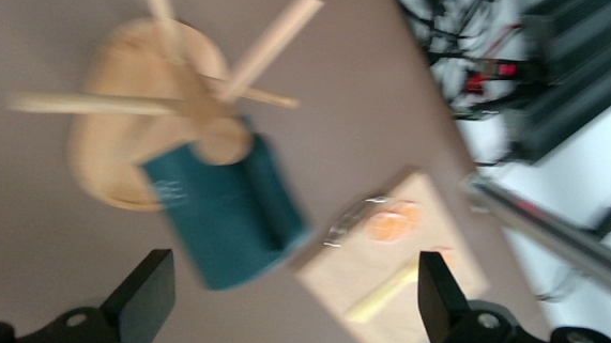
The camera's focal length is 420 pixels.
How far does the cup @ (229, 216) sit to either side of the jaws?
Left 4.4 cm.
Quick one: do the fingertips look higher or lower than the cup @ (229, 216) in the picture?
Lower.
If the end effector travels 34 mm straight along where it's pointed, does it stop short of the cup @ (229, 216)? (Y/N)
Y.
